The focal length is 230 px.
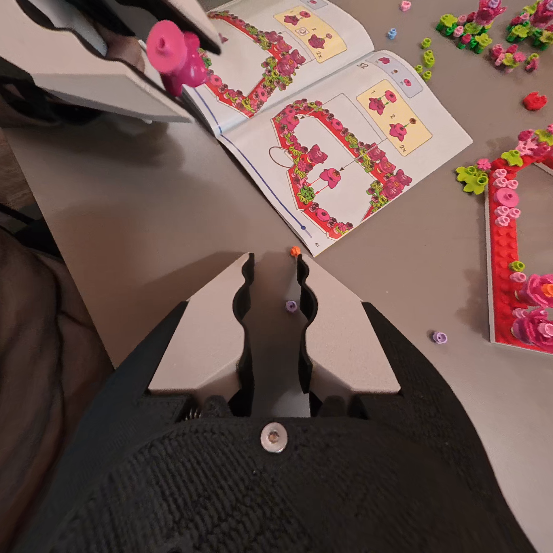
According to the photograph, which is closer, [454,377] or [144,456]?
[144,456]

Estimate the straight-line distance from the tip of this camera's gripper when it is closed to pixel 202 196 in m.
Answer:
0.074

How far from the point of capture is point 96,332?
231 mm

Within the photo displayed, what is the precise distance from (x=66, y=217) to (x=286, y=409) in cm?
19.8

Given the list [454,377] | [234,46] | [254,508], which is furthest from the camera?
[234,46]

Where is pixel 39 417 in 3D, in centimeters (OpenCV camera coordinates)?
(-17.5, 10.4, 17.2)

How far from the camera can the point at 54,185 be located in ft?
0.559

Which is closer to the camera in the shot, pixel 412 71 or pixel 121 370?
pixel 121 370

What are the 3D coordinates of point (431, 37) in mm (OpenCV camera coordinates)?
(148, -228, 221)

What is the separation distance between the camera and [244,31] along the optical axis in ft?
0.661

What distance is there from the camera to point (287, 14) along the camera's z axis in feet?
0.694

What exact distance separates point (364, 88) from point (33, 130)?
26.5cm

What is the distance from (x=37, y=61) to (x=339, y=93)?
18.8cm

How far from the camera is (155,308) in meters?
0.150

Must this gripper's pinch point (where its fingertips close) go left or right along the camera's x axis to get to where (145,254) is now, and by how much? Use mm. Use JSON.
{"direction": "left", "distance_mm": 90}

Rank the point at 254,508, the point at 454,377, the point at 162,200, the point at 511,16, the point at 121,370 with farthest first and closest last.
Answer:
1. the point at 511,16
2. the point at 162,200
3. the point at 454,377
4. the point at 121,370
5. the point at 254,508

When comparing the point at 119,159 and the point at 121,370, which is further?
the point at 119,159

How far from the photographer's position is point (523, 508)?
5.02 inches

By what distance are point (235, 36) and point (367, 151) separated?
153mm

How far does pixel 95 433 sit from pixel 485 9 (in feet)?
1.240

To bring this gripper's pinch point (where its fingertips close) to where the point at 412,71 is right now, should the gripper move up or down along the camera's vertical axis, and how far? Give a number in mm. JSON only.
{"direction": "up", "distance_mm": 159}

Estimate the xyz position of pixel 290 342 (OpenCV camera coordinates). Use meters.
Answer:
(0.009, 0.042, 0.147)

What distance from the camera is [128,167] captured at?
0.578ft

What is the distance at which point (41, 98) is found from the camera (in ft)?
0.372

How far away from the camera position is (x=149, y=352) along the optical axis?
0.074 m

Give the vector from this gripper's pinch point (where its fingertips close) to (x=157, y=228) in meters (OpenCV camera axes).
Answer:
(-0.084, -0.021, 0.011)

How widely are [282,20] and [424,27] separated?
138 mm
